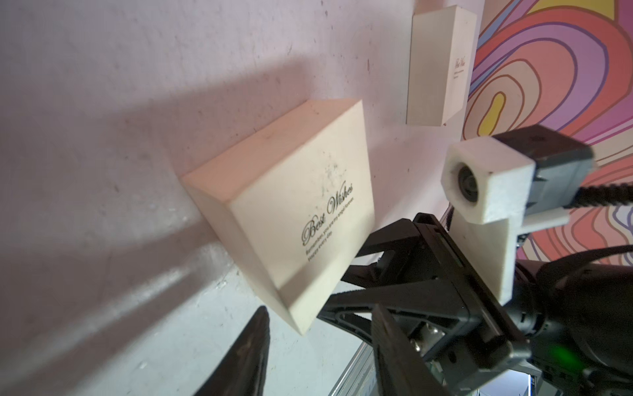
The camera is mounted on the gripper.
Prompt: Determine whether point (196, 164) or point (321, 381) is closer to the camera.
Response: point (196, 164)

Prompt: Determine whether point (382, 229) or point (506, 204) is closer to the camera.
Response: point (506, 204)

Prompt: Determine whether point (550, 317) or point (114, 210) is closer to the camera.
Response: point (114, 210)

Prompt: Depth reading at point (399, 33)? Roughly is fine.
Response: about 0.19 meters

